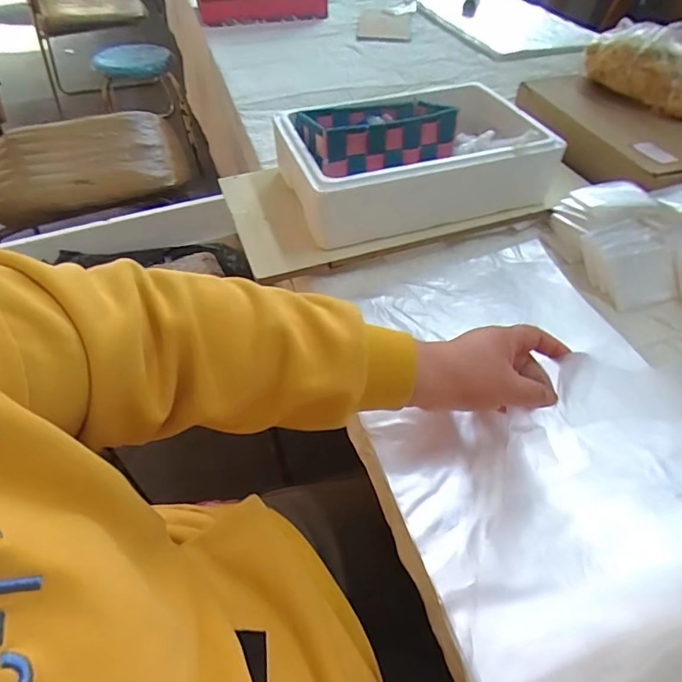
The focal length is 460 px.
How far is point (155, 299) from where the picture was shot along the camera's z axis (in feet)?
0.988

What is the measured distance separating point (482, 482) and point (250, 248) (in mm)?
383

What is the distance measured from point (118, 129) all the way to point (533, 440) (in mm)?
1224

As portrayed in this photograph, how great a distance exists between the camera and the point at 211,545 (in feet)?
1.186

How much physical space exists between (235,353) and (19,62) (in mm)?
2603

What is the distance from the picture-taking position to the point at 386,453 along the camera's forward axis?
1.354 feet

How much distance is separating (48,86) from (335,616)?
98.58 inches

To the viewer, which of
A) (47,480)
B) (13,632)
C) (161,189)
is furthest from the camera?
(161,189)

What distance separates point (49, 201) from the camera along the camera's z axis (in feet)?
3.450

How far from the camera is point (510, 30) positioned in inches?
43.04

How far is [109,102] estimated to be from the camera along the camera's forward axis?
1.944 meters

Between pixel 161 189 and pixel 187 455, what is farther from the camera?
pixel 161 189

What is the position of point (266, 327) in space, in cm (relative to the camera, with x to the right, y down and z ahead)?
(-5.1, -0.9, 31.8)

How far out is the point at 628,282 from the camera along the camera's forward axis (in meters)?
0.522

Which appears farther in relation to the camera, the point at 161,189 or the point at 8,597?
the point at 161,189

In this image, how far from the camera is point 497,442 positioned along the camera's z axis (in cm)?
42.1

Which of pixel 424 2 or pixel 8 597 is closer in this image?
pixel 8 597

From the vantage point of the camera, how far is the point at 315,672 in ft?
1.052

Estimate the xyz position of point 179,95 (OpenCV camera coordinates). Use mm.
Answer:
(-513, -783, 1468)

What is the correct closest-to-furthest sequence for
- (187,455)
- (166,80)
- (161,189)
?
(187,455)
(161,189)
(166,80)

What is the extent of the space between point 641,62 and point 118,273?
733 millimetres

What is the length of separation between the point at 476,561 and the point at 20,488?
30.2 centimetres

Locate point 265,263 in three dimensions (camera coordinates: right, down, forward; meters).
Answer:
(-0.093, -0.096, 0.571)
